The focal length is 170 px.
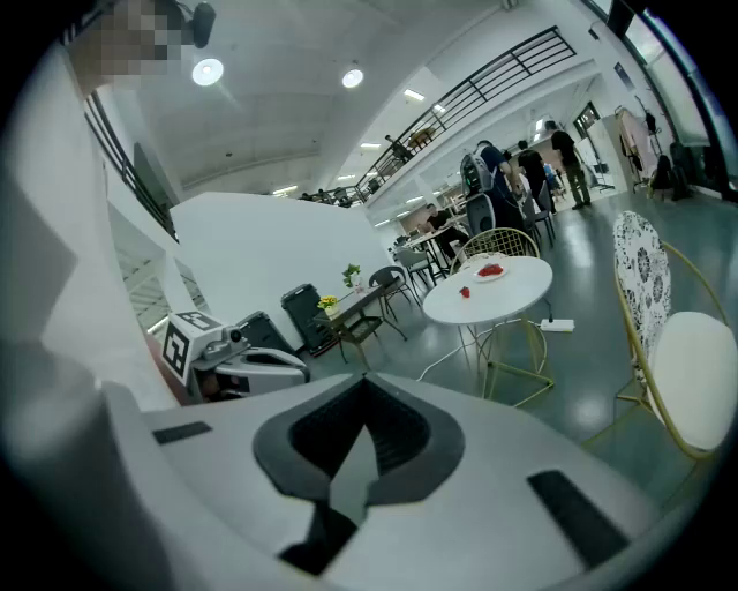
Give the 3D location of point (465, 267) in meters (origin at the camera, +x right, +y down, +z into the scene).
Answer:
(0.664, -0.158, 1.087)

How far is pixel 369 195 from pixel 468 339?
607.6 centimetres

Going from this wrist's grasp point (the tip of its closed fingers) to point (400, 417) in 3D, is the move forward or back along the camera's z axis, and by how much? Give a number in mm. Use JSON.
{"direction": "back", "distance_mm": 41}

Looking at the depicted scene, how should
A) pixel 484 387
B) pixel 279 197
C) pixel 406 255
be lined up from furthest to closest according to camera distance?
pixel 279 197
pixel 406 255
pixel 484 387

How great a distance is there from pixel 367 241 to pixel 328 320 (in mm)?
3062

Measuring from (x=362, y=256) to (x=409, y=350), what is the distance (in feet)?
9.025

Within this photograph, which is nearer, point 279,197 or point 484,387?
point 484,387

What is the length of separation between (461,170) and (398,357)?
6.689 feet

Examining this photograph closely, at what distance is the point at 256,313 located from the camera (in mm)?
2214

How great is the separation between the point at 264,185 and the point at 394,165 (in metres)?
4.425

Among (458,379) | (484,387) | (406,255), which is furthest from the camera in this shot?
(406,255)

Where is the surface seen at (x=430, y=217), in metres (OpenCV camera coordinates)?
(1.229, -1.413, 3.128)

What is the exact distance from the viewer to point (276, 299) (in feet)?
9.185

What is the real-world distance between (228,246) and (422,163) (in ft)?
16.401

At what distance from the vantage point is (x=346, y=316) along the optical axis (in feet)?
4.816

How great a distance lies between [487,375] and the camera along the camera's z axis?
905 millimetres

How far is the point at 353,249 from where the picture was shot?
3.866m

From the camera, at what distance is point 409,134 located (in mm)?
4033

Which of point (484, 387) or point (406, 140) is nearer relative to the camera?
point (484, 387)

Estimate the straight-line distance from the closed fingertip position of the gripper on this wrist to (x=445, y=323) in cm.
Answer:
50.0

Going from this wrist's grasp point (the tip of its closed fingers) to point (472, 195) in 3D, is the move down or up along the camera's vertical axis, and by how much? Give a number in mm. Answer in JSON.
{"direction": "up", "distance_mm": 978}

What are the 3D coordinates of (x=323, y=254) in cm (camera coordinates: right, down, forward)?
(-88.3, -72.9, 343.2)

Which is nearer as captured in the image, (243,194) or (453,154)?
(243,194)

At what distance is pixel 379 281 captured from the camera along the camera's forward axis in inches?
105.82

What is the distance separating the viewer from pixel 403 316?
7.916 feet

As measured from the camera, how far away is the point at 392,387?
8.1cm

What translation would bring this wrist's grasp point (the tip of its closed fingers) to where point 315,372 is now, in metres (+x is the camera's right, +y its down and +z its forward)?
(-0.677, 1.026, 2.029)
